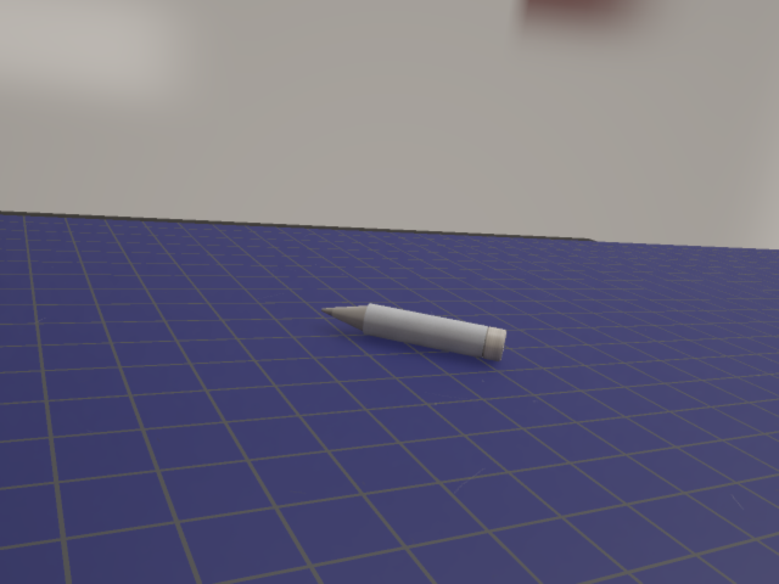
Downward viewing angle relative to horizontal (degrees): 15°
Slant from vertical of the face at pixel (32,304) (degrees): 90°
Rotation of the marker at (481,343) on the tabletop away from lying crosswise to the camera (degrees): 13°
